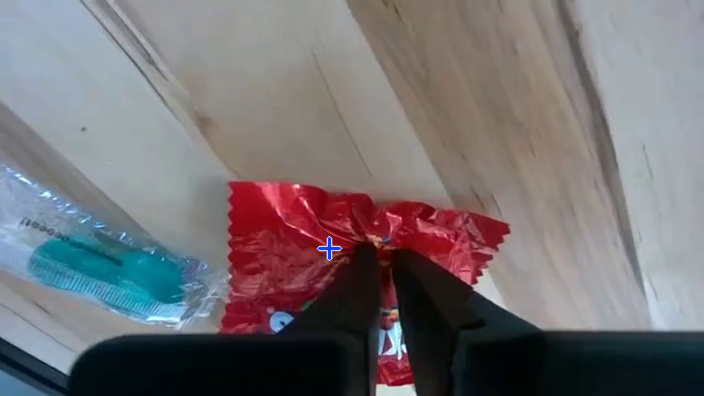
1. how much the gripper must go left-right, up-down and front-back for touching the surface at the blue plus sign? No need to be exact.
left 2 cm, up 1 cm and back 2 cm
